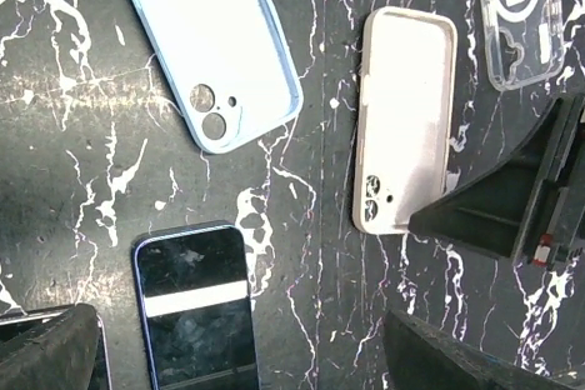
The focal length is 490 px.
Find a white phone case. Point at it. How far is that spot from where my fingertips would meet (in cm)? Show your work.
Where the fingertips would meet: pixel (239, 321), depth ≈ 14.9 cm
White phone case: pixel (409, 45), depth ≈ 34.0 cm
Forward = object depth − fingertip depth = 34.0 − 14.9 = 19.1 cm
Right of the fingertips ≈ 11.6 cm
Down from the fingertips ≈ -16.9 cm
Total distance = √(forward² + right² + down²) = √(19.1² + 11.6² + (-16.9)²) = 28.0 cm
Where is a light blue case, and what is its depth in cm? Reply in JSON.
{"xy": [206, 8], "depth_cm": 27.7}
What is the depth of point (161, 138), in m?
0.29
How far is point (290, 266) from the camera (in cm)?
33.9
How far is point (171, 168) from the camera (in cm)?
29.2
